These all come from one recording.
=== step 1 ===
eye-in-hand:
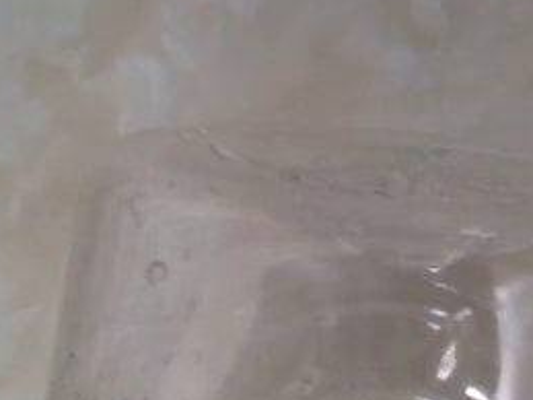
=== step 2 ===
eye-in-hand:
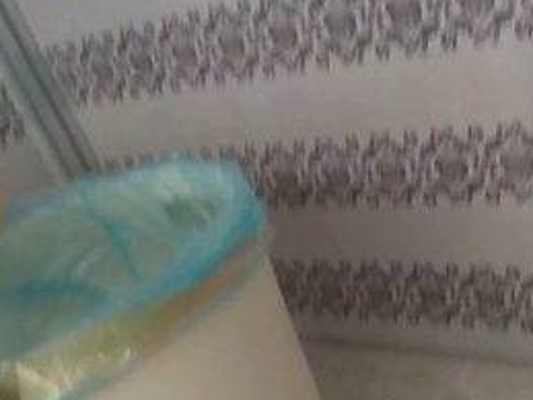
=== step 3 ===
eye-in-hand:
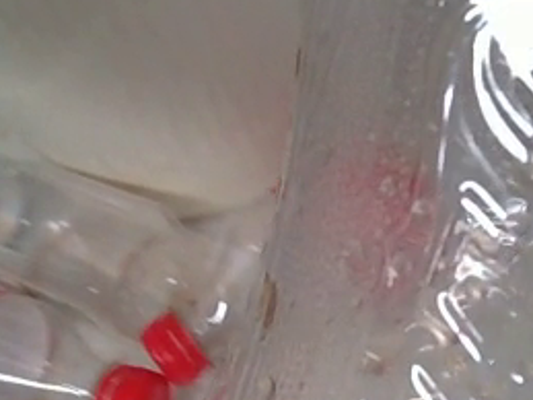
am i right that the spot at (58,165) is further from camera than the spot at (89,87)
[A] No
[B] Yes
[B]
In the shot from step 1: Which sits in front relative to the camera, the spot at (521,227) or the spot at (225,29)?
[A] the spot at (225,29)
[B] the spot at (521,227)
[B]
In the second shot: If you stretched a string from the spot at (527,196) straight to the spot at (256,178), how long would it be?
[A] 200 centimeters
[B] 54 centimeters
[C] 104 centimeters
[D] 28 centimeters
[D]
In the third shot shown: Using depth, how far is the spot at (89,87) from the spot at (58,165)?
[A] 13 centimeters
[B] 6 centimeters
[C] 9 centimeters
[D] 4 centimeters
[C]
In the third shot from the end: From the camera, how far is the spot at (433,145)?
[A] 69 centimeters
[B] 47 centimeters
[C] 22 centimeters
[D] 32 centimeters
[C]
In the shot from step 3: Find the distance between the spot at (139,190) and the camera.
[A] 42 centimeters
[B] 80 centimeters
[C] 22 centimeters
[A]
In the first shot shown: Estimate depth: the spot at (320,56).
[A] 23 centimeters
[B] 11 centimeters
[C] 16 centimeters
[A]
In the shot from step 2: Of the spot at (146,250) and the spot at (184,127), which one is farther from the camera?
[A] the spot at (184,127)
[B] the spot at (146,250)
[A]
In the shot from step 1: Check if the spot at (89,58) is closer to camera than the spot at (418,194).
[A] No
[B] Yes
[A]
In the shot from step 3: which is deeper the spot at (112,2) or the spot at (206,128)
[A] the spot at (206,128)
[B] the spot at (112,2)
[A]
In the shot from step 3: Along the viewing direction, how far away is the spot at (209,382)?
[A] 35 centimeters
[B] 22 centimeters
[A]
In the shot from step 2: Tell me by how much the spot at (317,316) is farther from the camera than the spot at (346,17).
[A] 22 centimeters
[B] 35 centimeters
[A]
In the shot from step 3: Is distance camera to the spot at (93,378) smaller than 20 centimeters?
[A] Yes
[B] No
[B]
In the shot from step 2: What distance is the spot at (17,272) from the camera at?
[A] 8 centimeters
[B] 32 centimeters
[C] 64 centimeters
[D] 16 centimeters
[C]
